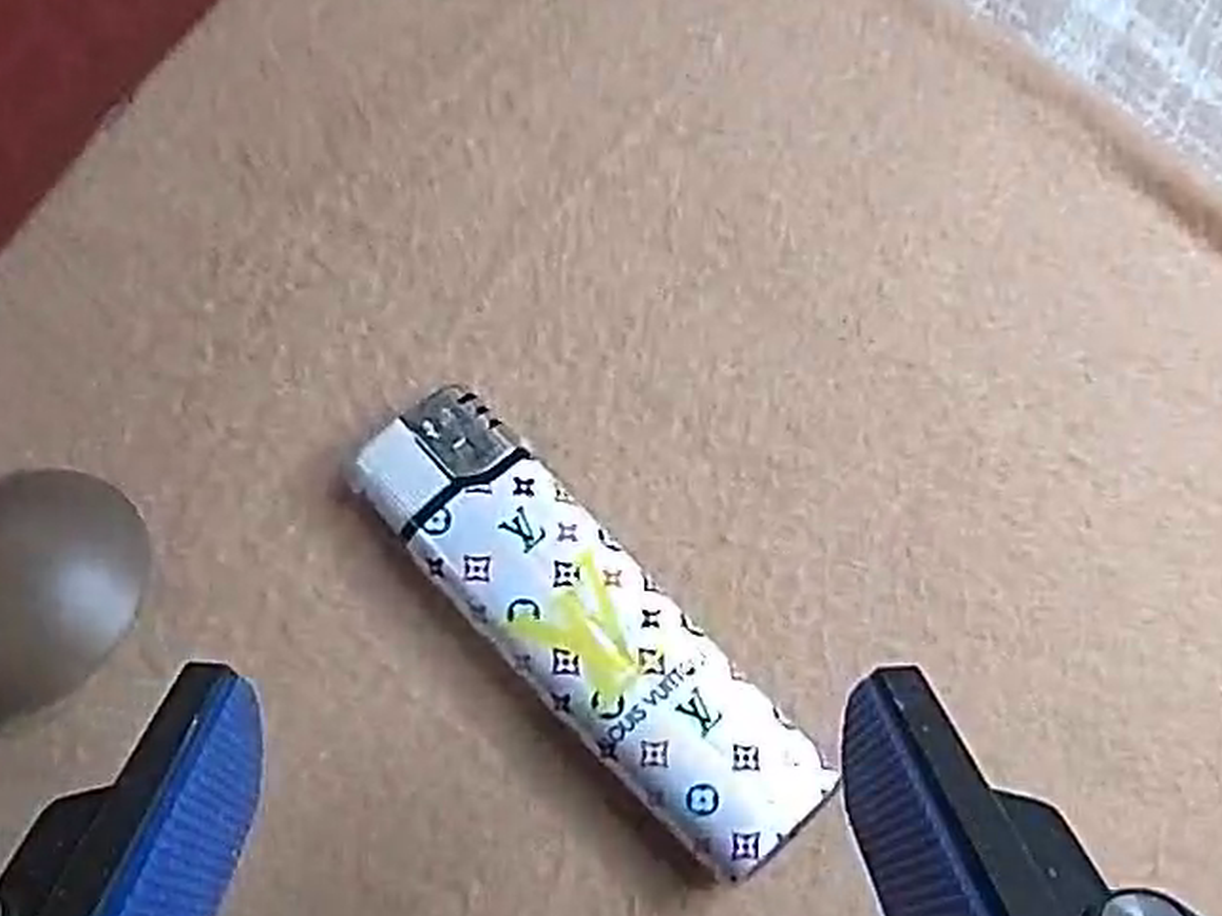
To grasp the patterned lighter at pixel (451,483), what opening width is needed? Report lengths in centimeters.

2.2 cm

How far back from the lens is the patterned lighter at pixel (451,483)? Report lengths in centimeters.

16.8 cm

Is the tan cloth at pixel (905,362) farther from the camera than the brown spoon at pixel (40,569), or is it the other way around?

the tan cloth

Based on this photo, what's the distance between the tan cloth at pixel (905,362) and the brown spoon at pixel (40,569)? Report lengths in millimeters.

141 mm

